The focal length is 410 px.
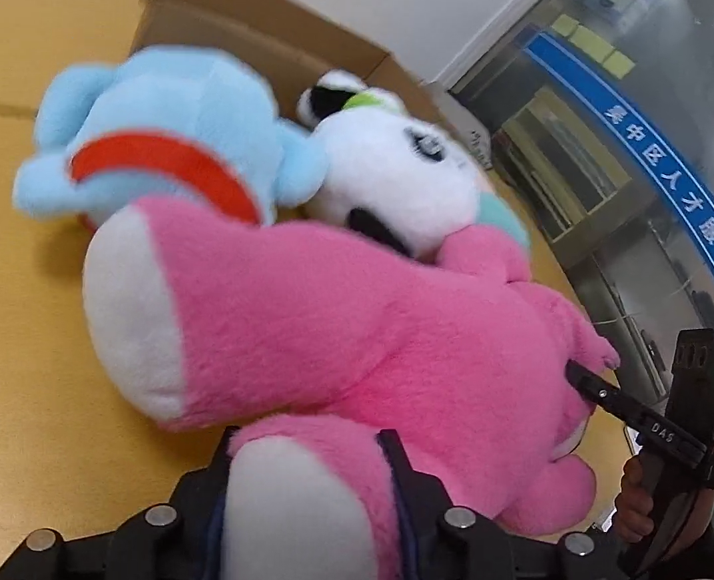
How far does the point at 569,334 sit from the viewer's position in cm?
27.3

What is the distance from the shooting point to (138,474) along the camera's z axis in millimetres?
141

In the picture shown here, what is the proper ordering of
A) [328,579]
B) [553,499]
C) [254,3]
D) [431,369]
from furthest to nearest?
1. [254,3]
2. [553,499]
3. [431,369]
4. [328,579]

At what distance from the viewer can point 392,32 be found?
99.7cm

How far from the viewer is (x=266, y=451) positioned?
9.1 centimetres

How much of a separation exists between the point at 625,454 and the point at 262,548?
77.7 cm

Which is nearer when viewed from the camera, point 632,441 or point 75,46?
point 75,46

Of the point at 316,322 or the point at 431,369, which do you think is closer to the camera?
the point at 316,322

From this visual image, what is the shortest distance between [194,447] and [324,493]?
0.111m

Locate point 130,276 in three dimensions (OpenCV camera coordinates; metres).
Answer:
(-0.063, -0.005, 0.102)

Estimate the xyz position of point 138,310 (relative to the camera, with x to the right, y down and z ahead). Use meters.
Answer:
(-0.061, 0.005, 0.104)

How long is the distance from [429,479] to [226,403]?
0.068m

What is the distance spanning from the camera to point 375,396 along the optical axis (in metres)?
0.145

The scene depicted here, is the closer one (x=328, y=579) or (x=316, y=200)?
(x=328, y=579)

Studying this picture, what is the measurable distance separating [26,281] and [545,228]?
1104mm

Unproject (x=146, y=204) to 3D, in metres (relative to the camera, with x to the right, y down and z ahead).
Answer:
(-0.062, -0.027, 0.108)

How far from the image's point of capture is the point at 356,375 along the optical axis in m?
0.143

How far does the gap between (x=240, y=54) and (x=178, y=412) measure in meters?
0.309

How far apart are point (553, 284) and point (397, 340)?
756 millimetres

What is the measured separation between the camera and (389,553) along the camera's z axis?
0.075 metres

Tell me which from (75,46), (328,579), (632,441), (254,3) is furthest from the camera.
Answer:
(632,441)

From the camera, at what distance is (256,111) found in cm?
21.1

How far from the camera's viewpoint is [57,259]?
0.171 m
